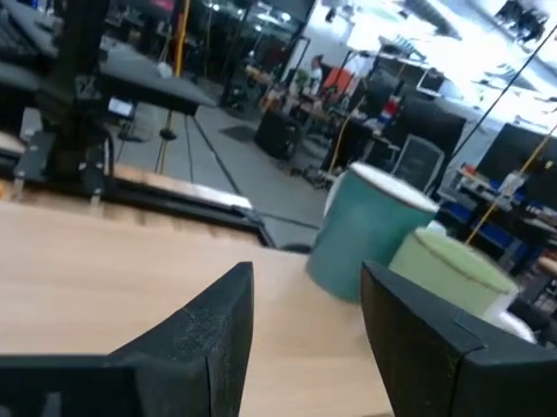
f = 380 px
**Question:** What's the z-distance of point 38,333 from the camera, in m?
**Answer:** Point 38,333 sits about 0.19 m away.

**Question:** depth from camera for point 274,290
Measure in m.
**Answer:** It's about 0.33 m away.

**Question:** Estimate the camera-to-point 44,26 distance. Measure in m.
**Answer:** Roughly 0.94 m.

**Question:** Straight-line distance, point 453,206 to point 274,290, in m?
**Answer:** Roughly 3.54 m in a straight line.

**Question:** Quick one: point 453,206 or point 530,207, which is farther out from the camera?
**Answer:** Point 453,206 is the farther one.

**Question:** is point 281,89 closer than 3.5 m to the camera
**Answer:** No.

